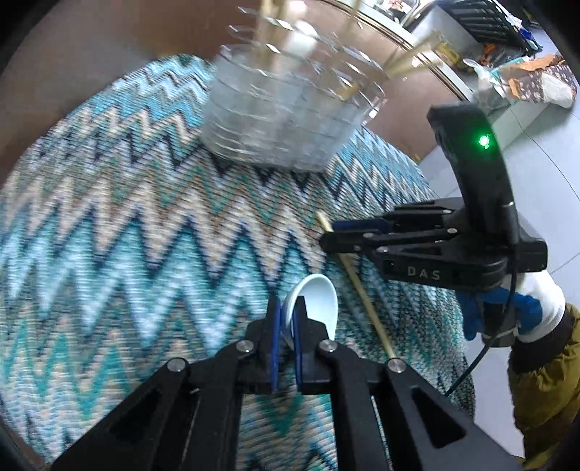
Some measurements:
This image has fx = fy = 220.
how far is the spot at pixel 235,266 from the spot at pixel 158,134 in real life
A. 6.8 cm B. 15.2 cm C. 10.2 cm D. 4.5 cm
B
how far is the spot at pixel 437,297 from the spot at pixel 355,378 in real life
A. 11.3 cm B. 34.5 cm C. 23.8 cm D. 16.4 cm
C
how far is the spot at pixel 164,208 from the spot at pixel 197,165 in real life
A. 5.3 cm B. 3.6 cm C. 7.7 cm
A
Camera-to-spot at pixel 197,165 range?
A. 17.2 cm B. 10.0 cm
A
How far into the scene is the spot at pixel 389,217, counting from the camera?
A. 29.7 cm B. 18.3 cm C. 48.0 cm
B
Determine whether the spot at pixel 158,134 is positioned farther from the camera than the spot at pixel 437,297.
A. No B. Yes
A
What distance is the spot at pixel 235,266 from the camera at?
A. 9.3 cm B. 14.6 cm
B
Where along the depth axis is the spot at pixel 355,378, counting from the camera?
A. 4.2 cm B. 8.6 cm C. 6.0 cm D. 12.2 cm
C
